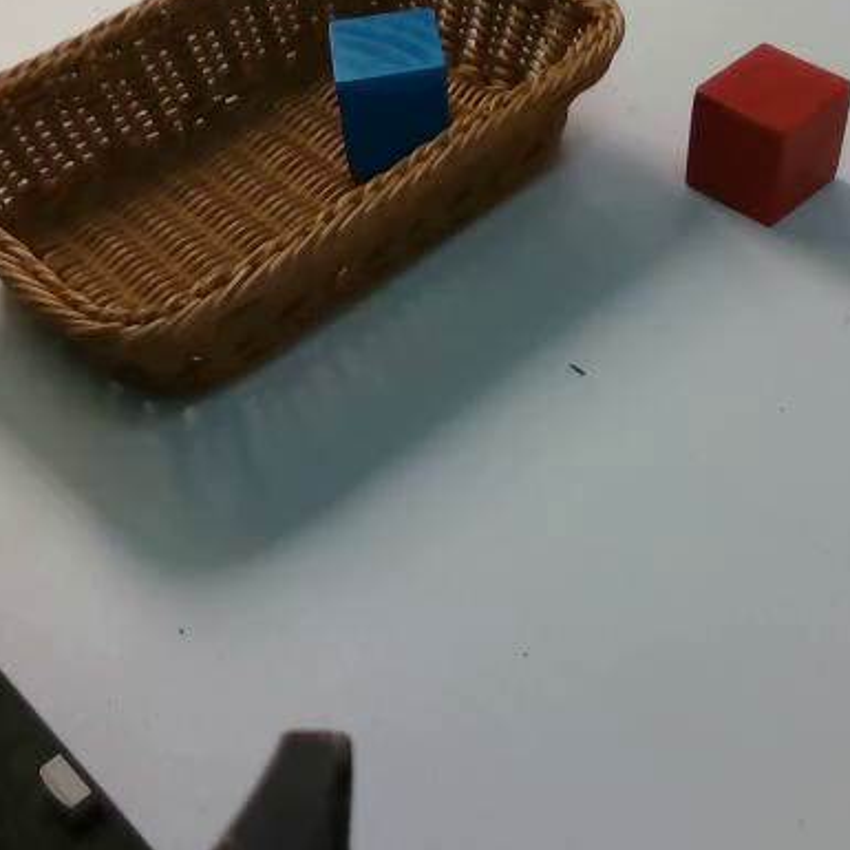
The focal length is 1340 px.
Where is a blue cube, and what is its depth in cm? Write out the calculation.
Pixel: (391, 91)
Opposite edges: (338, 101), (447, 86)
Span in pixels = sqrt((447 - 338)^2 + (101 - 86)^2) = 110 px
Actual span ≈ 4.9 cm
Distance = focal length * actual span / span in pixels = 1340 * 4.9 / 110 = 59.7 cm
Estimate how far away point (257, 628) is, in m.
0.477
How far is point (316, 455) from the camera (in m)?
0.531
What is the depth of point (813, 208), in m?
0.610
